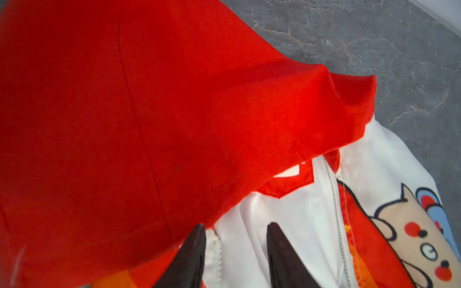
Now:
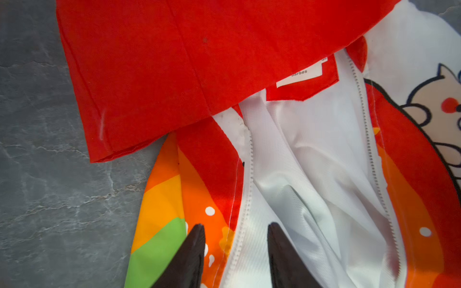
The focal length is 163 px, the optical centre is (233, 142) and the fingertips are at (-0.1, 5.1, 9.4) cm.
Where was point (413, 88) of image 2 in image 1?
[379, 205]
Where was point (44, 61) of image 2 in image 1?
out of view
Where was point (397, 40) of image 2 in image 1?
[365, 157]
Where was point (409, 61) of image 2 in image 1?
[376, 179]
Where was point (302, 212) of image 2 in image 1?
out of view
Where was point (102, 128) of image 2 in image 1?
[16, 271]
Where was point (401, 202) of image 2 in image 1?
out of view
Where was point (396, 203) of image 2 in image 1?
out of view
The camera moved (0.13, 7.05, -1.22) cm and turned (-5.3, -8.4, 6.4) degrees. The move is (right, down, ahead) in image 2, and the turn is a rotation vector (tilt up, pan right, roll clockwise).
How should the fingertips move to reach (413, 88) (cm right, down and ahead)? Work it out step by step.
Same point in image 1: (379, 205)
Lens distortion: small
Without the rotation = (379, 205) rotated by (5.3, 8.4, -6.4) degrees = (430, 177)
Parallax in y = 177 - 88 = 89 px
Pixels from centre = 177 - 142 = 35 px
Depth = (focal length * move down - pixels from centre * move ahead) / parallax = (163 * 7.05 - 35 * (-1.22)) / 89 = (1149.15 - (-42.7)) / 89 = 1191.85 / 89 = 13.4 cm
Right of the camera: about 14.9 cm
Down from the camera: about -4.1 cm
From the fingertips = (right, down, depth) - fingertips = (14.9, -4.1, 13.4) - (-0.1, 5.1, 9.4) = (15.0, -9.2, 4.0) cm
Between the fingers? no
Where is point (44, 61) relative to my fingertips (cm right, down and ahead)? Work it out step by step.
Same point in image 1: out of view, so can't triangulate
Estimated depth: about 14.2 cm
Right of the camera: about -16.5 cm
Down from the camera: about -6.6 cm
From the fingertips = (right, down, depth) - fingertips = (-16.5, -6.6, 14.2) - (-0.1, 5.1, 9.4) = (-16.4, -11.7, 4.8) cm
Between the fingers? no
